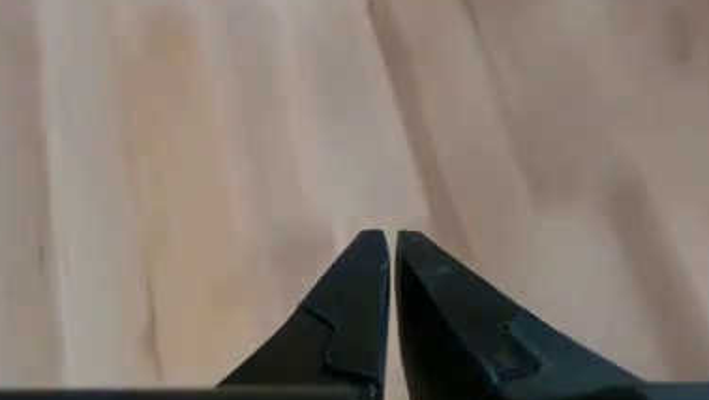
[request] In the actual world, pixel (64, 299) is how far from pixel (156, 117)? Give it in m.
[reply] Approximately 0.099 meters.
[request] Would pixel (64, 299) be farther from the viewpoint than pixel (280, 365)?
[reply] Yes.
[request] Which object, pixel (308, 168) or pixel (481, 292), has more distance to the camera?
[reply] Pixel (308, 168).
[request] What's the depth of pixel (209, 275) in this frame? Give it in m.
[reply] Approximately 0.284 meters.
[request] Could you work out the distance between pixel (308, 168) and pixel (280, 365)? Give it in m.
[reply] Approximately 0.229 meters.
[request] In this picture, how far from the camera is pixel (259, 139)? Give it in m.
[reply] Approximately 0.298 meters.
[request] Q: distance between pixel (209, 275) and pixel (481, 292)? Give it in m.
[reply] Approximately 0.220 meters.
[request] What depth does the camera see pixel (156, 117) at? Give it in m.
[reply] Approximately 0.312 meters.
